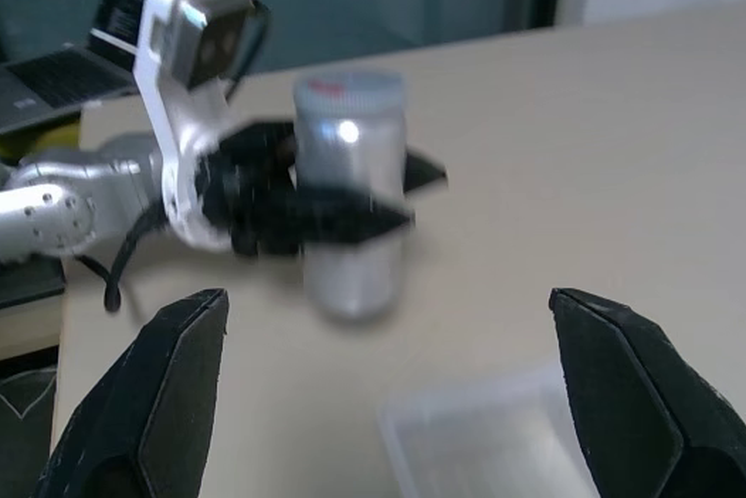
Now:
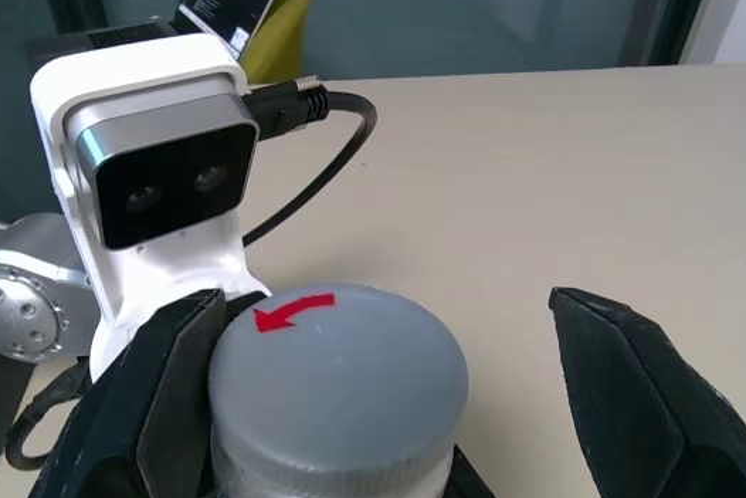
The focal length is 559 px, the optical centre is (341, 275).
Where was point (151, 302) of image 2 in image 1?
[190, 169]
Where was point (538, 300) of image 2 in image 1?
[463, 206]
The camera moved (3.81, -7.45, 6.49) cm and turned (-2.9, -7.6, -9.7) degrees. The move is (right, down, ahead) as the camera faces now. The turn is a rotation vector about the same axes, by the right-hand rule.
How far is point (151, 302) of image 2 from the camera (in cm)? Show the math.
Match in image 1: (190, 169)
Lens distortion: small
Without the rotation = (190, 169) rotated by (2.9, 7.6, 9.7) degrees = (288, 125)
Parallax in y = 125 − 302 = -177 px
Pixels from centre = 125 − 275 = -150 px
Depth = (focal length × move down − pixels from centre × move ahead) / parallax = (559 × (-7.45) − (-150) × 6.49) / (-177) = (-4164.55 − (-973.5)) / (-177) = -3191.05 / (-177) = 18.0 cm
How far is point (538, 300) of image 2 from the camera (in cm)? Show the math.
Match in image 1: (463, 206)
Lens distortion: small
Without the rotation = (463, 206) rotated by (2.9, 7.6, 9.7) degrees = (557, 203)
Parallax in y = 203 − 300 = -97 px
Pixels from centre = 203 − 275 = -72 px
Depth = (focal length × move down − pixels from centre × move ahead) / parallax = (559 × (-7.45) − (-72) × 6.49) / (-97) = (-4164.55 − (-467.28)) / (-97) = -3697.27 / (-97) = 38.1 cm
